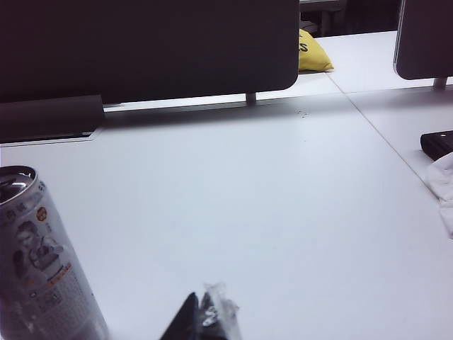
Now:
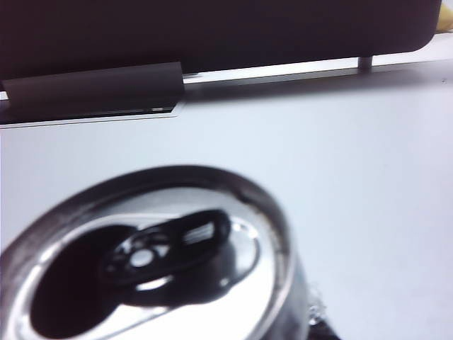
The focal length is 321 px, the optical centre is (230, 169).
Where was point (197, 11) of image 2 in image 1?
[112, 55]
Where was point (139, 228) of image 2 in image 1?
hidden
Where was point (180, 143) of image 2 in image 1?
[90, 162]
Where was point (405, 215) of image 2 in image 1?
[226, 208]
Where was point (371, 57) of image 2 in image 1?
[254, 93]
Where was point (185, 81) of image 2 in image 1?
[106, 109]
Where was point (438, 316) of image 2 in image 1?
[216, 264]
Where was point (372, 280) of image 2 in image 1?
[188, 247]
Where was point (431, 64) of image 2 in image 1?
[299, 99]
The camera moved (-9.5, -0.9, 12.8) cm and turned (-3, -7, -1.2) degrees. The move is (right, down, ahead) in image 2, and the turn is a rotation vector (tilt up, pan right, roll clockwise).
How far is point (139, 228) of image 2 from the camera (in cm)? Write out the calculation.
Match in image 1: hidden, so can't triangulate
Estimated depth: about 28.6 cm
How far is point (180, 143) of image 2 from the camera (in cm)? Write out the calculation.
Match in image 1: (90, 162)
Lens distortion: small
Without the rotation = (90, 162) rotated by (3, 7, 1.2) degrees = (135, 143)
Shift in x = 135 - 180 = -45 px
Pixels from centre = 135 - 230 = -95 px
Depth = (focal length * move right - pixels from centre * move ahead) / shift = (321 * (-9.5) - (-95) * 12.8) / (-45) = (-3049.5 - (-1216)) / (-45) = -1833.5 / (-45) = 40.7 cm
